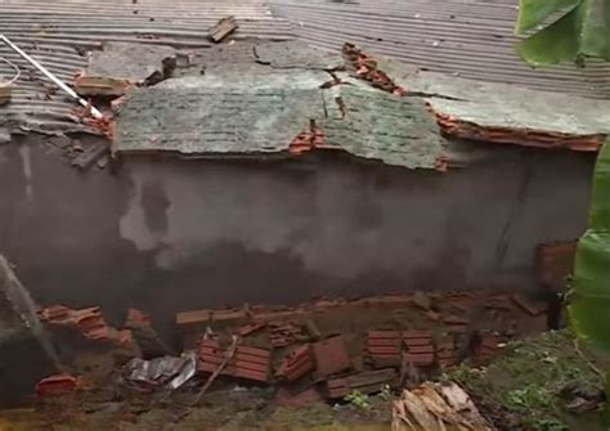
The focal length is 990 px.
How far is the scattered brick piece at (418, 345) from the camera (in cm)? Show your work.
Endpoints: (418, 329), (418, 366)
Real span ≈ 22.3 cm
Span in the image = 366 - 329 = 37 px
Distance from the camera = focal length · real span / span in the image = 990 · 22.3 / 37 = 596.7 cm
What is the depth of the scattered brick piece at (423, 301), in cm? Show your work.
Endpoints: (412, 300), (432, 300)
Real span ≈ 12.2 cm
Span in the image = 432 - 412 = 20 px
Distance from the camera = focal length · real span / span in the image = 990 · 12.2 / 20 = 603.9 cm
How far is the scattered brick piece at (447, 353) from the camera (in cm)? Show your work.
Endpoints: (447, 335), (445, 366)
Real span ≈ 19.6 cm
Span in the image = √((447 - 445)² + (366 - 335)²) = 31 px
Distance from the camera = focal length · real span / span in the image = 990 · 19.6 / 31 = 625.9 cm
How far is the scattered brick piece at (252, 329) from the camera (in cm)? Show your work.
Endpoints: (238, 335), (263, 323)
Real span ≈ 17.2 cm
Span in the image = √((263 - 238)² + (335 - 323)²) = 28 px
Distance from the camera = focal length · real span / span in the image = 990 · 17.2 / 28 = 608.1 cm
